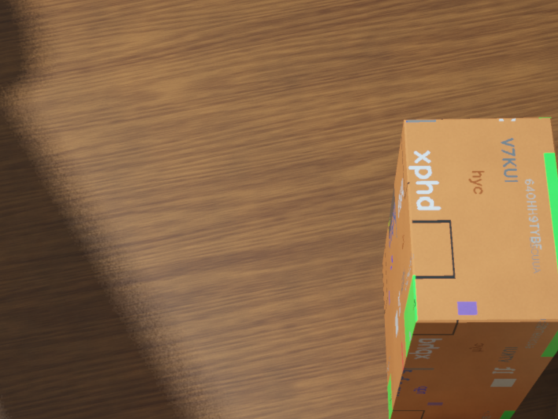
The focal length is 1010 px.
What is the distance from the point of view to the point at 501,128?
43.4 cm

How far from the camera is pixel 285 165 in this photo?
618mm

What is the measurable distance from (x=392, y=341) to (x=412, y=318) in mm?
111

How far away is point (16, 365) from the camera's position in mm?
569

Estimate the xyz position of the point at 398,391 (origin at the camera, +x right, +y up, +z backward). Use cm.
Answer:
(5.8, -8.8, -49.0)

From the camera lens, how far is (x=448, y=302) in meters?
0.401

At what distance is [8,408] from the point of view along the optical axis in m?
0.559

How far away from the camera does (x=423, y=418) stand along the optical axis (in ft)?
1.764

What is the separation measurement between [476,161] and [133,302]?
24.0 cm

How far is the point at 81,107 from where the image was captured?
641 millimetres

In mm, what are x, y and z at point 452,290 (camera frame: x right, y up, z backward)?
(69, -32, -403)

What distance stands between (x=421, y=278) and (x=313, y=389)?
172 mm

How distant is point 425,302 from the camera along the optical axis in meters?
0.401

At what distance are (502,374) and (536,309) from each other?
74 millimetres

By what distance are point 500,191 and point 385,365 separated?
0.566 ft

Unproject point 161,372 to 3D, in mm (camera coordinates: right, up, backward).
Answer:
(-65, -91, -565)

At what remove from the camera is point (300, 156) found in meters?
0.620
